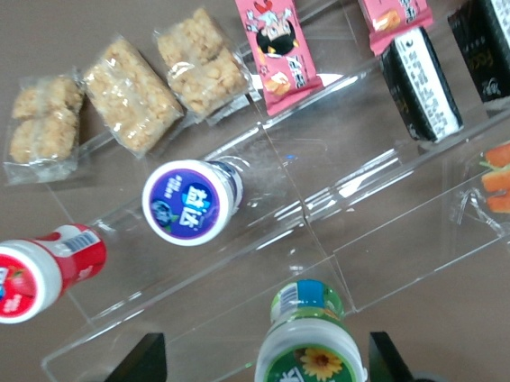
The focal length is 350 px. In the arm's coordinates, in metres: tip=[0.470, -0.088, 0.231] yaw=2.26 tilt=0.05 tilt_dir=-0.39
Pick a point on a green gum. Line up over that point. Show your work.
Green gum: pixel (310, 368)
Going straight down, the gripper lands at: (293, 231)
Offset right in the image: about 0.017 m
Offset up in the image: about -0.022 m
Image right, in the arm's axes = (cos(yaw), sin(yaw)) = (cos(2.26), sin(2.26)) = (-0.636, 0.772)
Image up, in the arm's axes = (-sin(yaw), cos(yaw)) = (-0.772, -0.636)
Move = offset right * image right + offset up * image up = 0.017 * (-0.636, 0.772) + (-0.022) * (-0.772, -0.636) = (0.006, 0.027) m
New position = tip + move = (0.470, -0.088) + (0.006, 0.027) = (0.476, -0.061) m
Length of the move = sqrt(0.006^2 + 0.027^2) = 0.028 m
Lined up before moving (within 0.02 m)? 0.028 >= 0.02, so no
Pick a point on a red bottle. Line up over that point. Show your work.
Red bottle: pixel (40, 271)
Going straight down, the gripper lands at: (293, 231)
Offset right in the image: about -0.161 m
Offset up in the image: about 0.008 m, after correcting for the viewing angle (in raw pixels, the point is below the landing spot)
Image right, in the arm's axes = (cos(yaw), sin(yaw)) = (cos(2.26), sin(2.26)) = (-0.636, 0.772)
Image up, in the arm's axes = (-sin(yaw), cos(yaw)) = (-0.772, -0.636)
Move = offset right * image right + offset up * image up = -0.161 * (-0.636, 0.772) + 0.008 * (-0.772, -0.636) = (0.096, -0.129) m
New position = tip + move = (0.470, -0.088) + (0.096, -0.129) = (0.566, -0.217) m
Length of the move = sqrt(0.096^2 + (-0.129)^2) = 0.161 m
Lined up before moving (within 0.02 m)? 0.161 >= 0.02, so no
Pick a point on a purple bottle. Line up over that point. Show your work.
Purple bottle: pixel (191, 202)
Going straight down, the gripper lands at: (293, 231)
Offset right in the image: about -0.056 m
Offset up in the image: about 0.053 m
Image right, in the arm's axes = (cos(yaw), sin(yaw)) = (cos(2.26), sin(2.26)) = (-0.636, 0.772)
Image up, in the arm's axes = (-sin(yaw), cos(yaw)) = (-0.772, -0.636)
Move = offset right * image right + offset up * image up = -0.056 * (-0.636, 0.772) + 0.053 * (-0.772, -0.636) = (-0.005, -0.077) m
New position = tip + move = (0.470, -0.088) + (-0.005, -0.077) = (0.465, -0.165) m
Length of the move = sqrt((-0.005)^2 + (-0.077)^2) = 0.077 m
Lined up before moving (within 0.02 m)? 0.077 >= 0.02, so no
